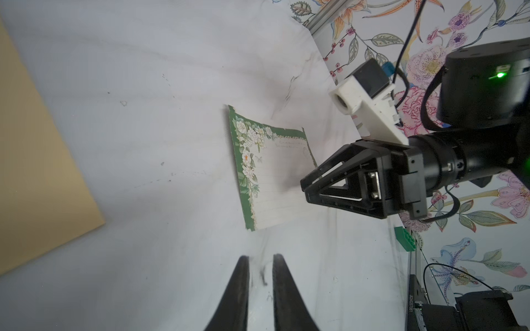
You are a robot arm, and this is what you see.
| finger-to-paper seen at x=275, y=160 gap (centimeters) | 16 |
